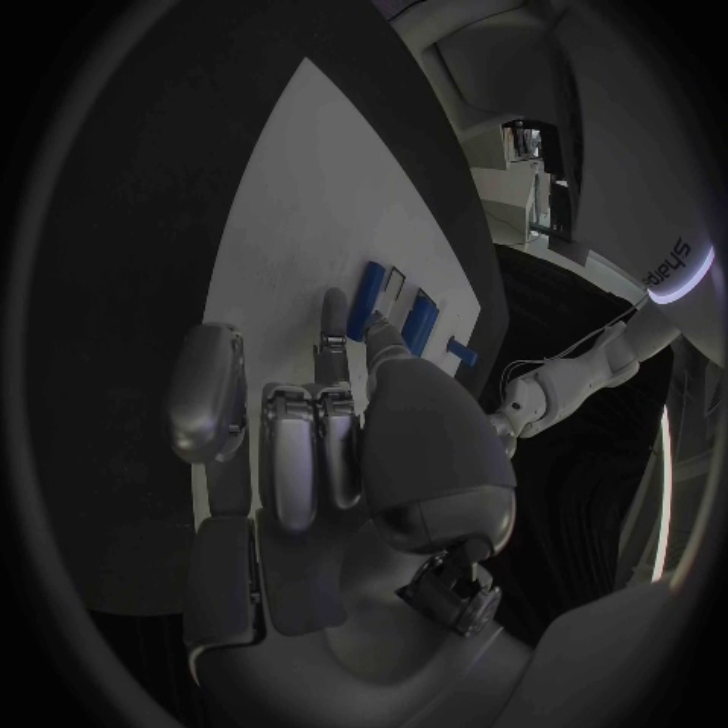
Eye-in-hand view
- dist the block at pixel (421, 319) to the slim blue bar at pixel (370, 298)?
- 5.6 cm
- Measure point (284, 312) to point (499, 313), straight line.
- 53.0 cm
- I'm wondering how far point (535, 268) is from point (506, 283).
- 22.0 cm
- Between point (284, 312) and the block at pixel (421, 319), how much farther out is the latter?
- 5.4 cm
